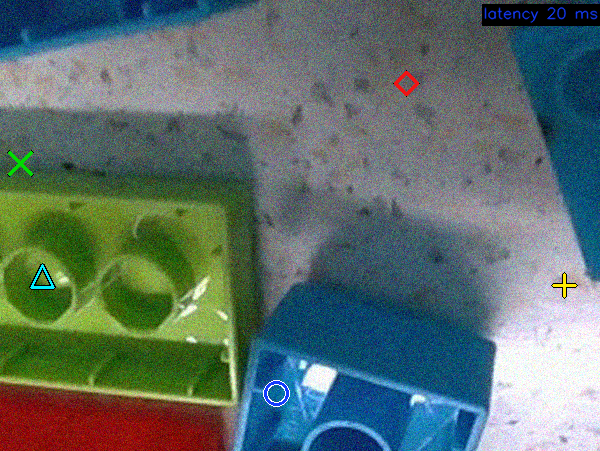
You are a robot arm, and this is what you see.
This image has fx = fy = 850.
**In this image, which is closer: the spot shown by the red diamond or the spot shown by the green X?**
spot shown by the red diamond

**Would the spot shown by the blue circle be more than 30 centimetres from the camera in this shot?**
no

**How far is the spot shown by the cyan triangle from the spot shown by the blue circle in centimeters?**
4.1

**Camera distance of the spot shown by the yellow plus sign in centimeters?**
12.1

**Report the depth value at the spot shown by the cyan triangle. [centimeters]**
13.4

